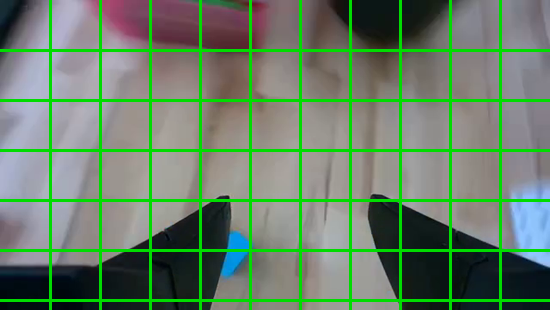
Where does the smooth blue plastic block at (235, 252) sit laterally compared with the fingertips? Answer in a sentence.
In the left-right direction, the smooth blue plastic block at (235, 252) is displaced from the claw by 4.4 cm left.
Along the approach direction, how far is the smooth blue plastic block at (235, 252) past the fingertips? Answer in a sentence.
Looking down the gripper's axis, the fingertips are behind the smooth blue plastic block at (235, 252) by 8.4 cm.
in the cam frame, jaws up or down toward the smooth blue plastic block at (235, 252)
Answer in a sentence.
In the wrist camera frame, the gripper points at the smooth blue plastic block at (235, 252) by going down.
